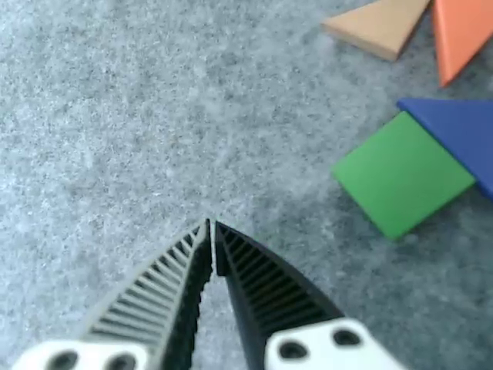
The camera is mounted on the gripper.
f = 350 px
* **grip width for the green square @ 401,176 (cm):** 3.5
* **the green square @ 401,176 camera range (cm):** 12.8
